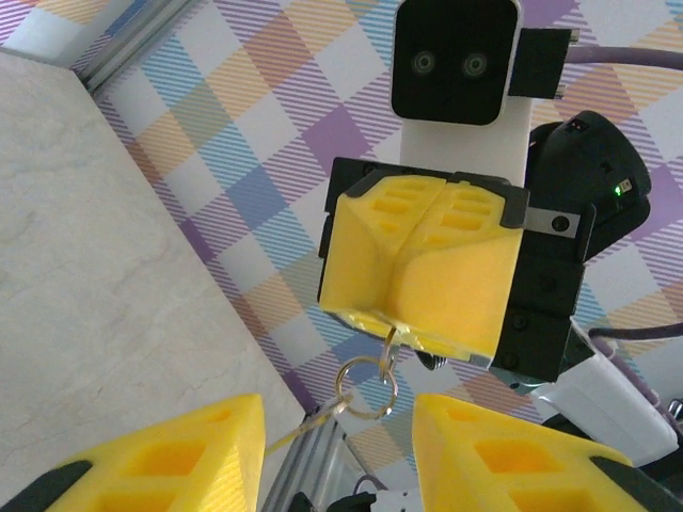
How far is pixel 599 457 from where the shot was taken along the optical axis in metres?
0.063

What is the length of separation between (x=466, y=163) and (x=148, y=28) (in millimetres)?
732

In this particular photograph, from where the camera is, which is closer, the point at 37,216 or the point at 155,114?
the point at 37,216

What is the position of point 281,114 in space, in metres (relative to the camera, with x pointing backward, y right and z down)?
(-0.717, -0.093, -0.245)

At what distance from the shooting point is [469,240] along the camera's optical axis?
95mm

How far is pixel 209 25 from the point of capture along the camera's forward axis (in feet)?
2.316

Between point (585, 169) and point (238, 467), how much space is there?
23.0 centimetres

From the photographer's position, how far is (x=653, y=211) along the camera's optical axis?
0.637 m

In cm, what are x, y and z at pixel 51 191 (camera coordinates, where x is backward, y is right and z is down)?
(-51.9, -35.5, -8.3)

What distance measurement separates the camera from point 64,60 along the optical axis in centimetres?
67.7

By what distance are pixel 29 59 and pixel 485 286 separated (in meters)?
0.780

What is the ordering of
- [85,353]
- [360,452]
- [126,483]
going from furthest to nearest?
[360,452]
[85,353]
[126,483]

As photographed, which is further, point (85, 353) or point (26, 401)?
point (85, 353)

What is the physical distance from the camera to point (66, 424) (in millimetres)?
388

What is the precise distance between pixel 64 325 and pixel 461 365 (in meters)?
0.606

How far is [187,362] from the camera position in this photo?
1.852ft

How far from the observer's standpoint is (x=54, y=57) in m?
0.658
